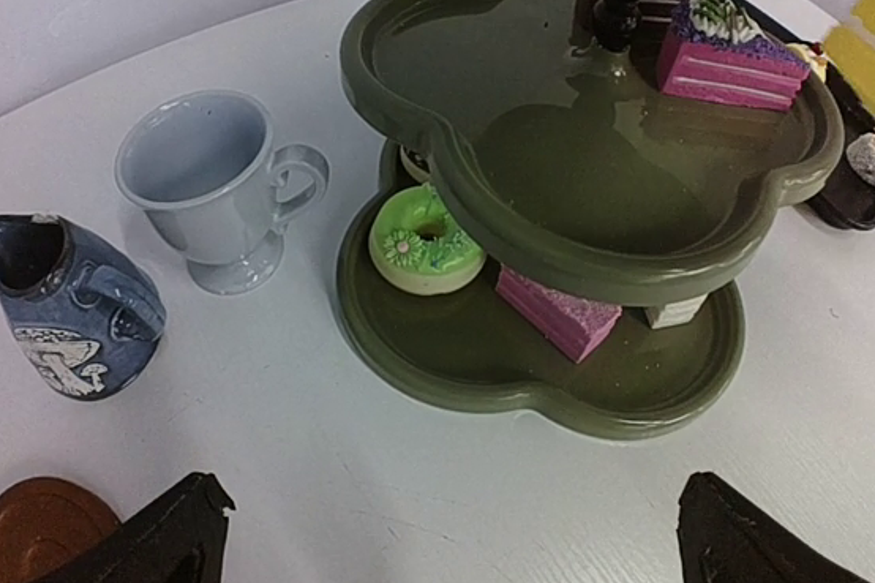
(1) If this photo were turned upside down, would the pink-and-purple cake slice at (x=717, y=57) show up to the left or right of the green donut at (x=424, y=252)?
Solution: left
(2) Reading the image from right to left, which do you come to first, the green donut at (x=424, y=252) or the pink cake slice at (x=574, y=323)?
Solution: the pink cake slice
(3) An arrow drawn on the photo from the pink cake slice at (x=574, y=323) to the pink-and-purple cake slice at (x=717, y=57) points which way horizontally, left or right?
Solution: right
